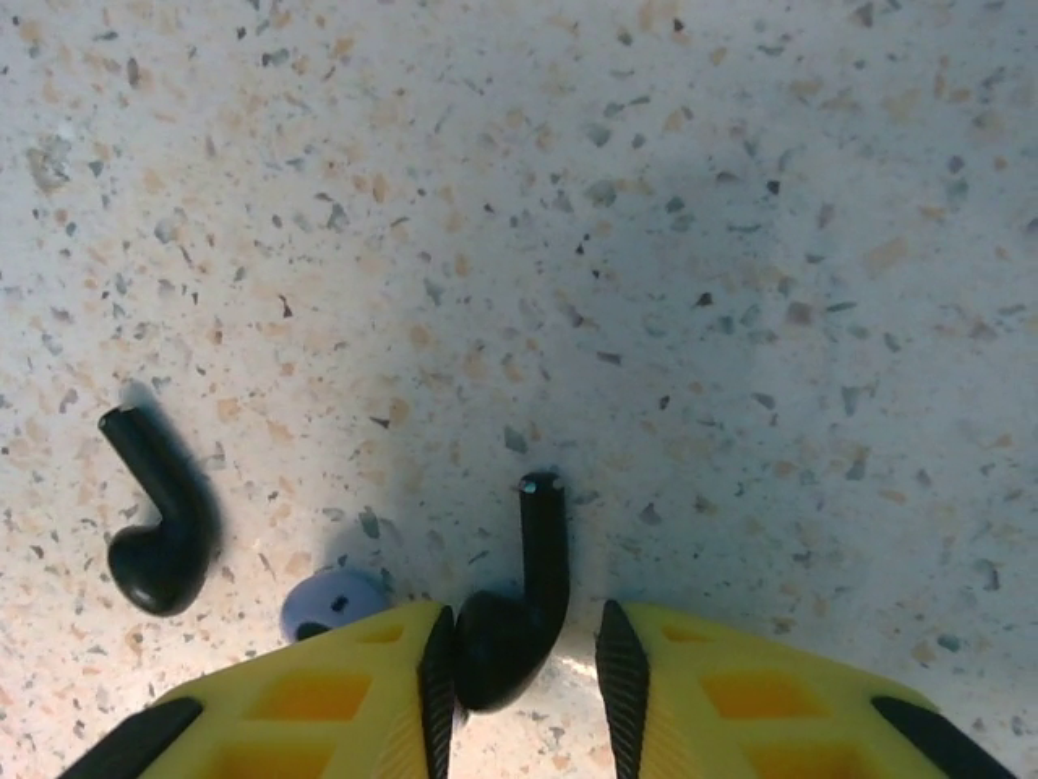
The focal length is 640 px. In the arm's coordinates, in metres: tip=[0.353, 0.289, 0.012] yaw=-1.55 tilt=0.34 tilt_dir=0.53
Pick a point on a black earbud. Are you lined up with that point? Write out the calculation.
Black earbud: pixel (506, 636)
Spot straight below the gripper: (530, 632)
Offset right in the picture: about -0.003 m
Offset up in the picture: about 0.002 m
Picture right, in the arm's axes = (cos(yaw), sin(yaw)) = (cos(-1.55), sin(-1.55)) = (0.021, -1.000)
Picture up, in the arm's axes = (-sin(yaw), cos(yaw)) = (1.000, 0.021)
Move = offset right * picture right + offset up * picture up = -0.003 * (0.021, -1.000) + 0.002 * (1.000, 0.021) = (0.002, 0.003) m
Goal = tip + move = (0.353, 0.289) + (0.002, 0.003) = (0.355, 0.292) m
Length of the move = sqrt(0.002^2 + 0.003^2) = 0.004 m
Lined up (within 0.02 m)? 0.004 < 0.02, so yes
